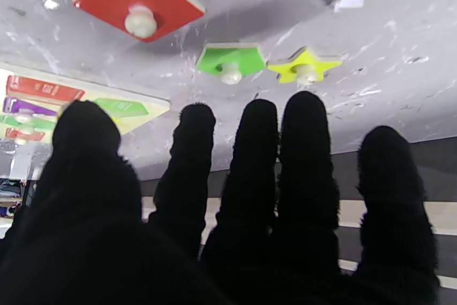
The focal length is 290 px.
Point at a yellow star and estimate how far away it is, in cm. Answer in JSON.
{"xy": [304, 68], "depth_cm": 18.3}
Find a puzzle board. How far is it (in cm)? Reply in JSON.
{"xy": [3, 91], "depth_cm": 22.1}
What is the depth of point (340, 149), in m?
0.447
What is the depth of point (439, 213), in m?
0.361
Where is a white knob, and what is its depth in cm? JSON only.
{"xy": [139, 22], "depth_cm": 12.7}
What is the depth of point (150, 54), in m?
0.174
